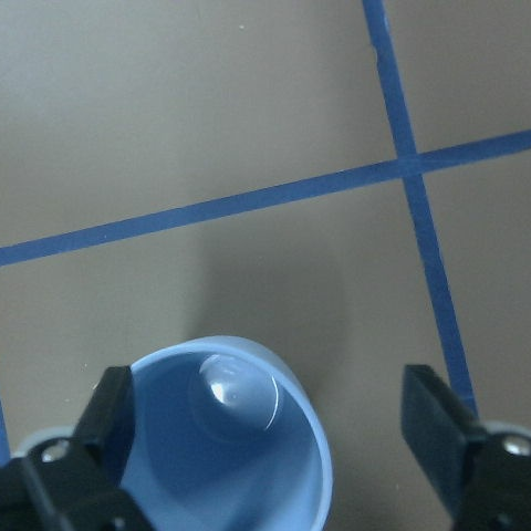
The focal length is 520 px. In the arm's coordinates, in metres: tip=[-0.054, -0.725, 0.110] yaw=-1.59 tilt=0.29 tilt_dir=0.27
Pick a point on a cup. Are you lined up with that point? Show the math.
Cup: pixel (231, 466)
Going straight down, the gripper lands at: (275, 354)
Offset right in the image ≈ -0.020 m
Offset up in the image ≈ -0.050 m
Image right, in the arm's axes = (cos(yaw), sin(yaw)) = (cos(-1.59), sin(-1.59)) = (-0.019, -1.000)
Image up, in the arm's axes = (-sin(yaw), cos(yaw)) = (1.000, -0.019)
Move = offset right × image right + offset up × image up = -0.020 × (-0.019, -1.000) + (-0.050) × (1.000, -0.019) = (-0.050, 0.021) m
New position = tip + move = (-0.054, -0.725) + (-0.050, 0.021) = (-0.104, -0.704) m
Length of the move = √((-0.050)² + 0.021²) = 0.054 m
Lined up (within 0.02 m)? 0.054 ≥ 0.02, so no
